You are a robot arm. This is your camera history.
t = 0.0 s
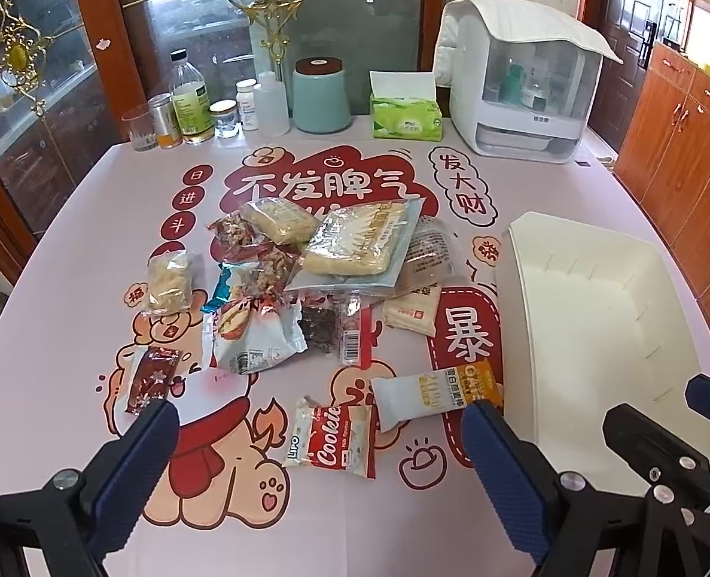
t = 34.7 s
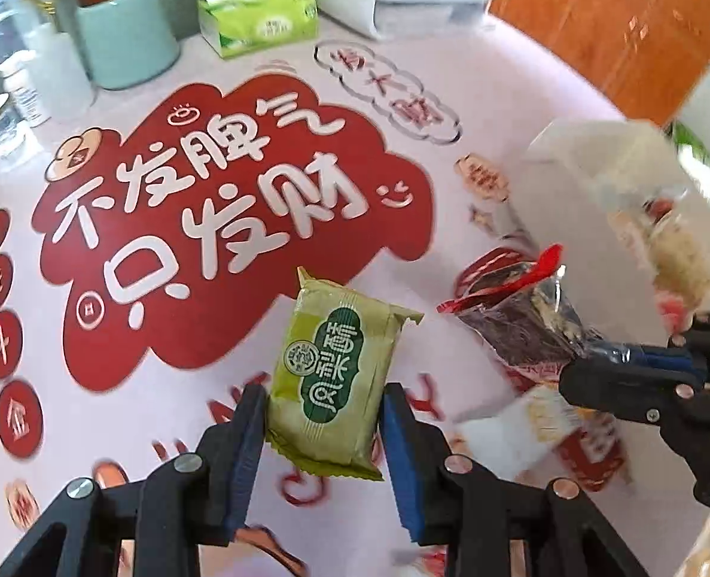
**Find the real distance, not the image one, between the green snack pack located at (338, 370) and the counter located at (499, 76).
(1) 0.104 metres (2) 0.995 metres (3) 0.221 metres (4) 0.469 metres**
4

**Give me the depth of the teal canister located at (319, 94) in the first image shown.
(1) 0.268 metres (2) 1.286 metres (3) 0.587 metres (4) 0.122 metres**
3

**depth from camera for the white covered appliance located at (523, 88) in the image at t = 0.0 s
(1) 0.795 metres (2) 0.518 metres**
2

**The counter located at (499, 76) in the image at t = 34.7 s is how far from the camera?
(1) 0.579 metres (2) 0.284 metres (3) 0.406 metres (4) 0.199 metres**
3

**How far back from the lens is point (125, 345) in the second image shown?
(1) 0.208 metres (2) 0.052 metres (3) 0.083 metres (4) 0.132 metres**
1

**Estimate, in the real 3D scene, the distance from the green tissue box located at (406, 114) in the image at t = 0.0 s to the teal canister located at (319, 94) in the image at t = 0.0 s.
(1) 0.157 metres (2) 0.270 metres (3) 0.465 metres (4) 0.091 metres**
1

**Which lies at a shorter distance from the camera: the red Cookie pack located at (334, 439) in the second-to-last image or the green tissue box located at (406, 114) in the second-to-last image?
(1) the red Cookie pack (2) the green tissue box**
1

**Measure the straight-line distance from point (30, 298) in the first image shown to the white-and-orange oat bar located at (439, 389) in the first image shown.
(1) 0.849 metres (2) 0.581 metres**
2

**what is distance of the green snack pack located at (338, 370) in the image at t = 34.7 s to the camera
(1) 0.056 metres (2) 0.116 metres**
2

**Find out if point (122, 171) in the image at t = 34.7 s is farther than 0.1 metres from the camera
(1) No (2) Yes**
2

